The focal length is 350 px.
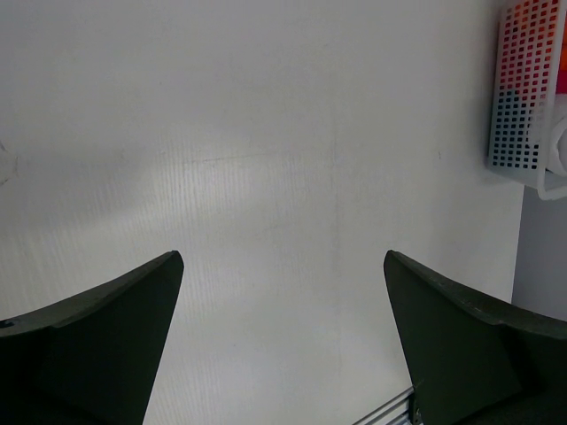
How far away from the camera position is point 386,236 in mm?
511

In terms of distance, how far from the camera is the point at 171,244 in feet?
1.140

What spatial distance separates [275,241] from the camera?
1.347 feet

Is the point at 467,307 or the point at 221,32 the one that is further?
the point at 221,32

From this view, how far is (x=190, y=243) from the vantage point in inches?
14.08

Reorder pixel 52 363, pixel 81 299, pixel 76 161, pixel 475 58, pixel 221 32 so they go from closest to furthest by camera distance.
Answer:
pixel 52 363 → pixel 81 299 → pixel 76 161 → pixel 221 32 → pixel 475 58

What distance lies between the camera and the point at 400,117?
0.479 m

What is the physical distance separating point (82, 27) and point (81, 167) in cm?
11.3

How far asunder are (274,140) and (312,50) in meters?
0.112

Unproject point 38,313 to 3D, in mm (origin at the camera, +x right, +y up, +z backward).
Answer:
(-57, -22, -78)

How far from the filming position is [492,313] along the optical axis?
8.0 cm

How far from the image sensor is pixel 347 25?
1.342 ft

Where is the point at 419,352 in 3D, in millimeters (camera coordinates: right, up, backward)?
(43, -43, -111)

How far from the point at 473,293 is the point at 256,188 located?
0.306m

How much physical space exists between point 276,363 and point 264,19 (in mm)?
402

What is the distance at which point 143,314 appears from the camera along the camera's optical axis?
11.0 cm

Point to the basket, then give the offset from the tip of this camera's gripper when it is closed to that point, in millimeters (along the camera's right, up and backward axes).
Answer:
(527, 88), offset (370, 214, -374)

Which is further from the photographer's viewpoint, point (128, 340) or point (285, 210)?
point (285, 210)
